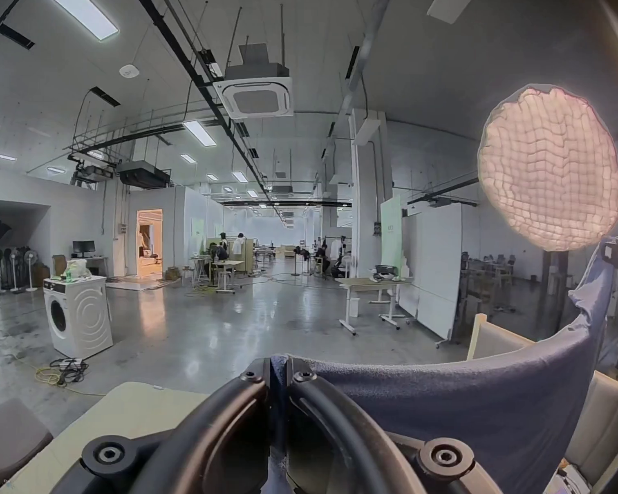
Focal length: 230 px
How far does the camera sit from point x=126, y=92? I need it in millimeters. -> 3826 millimeters
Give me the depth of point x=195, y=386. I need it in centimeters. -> 161.4 centimeters
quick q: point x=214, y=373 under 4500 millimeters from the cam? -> yes
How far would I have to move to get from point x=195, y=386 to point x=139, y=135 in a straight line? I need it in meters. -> 5.225 meters
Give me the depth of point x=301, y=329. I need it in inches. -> 128.6 inches
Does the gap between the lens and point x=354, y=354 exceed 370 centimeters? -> no
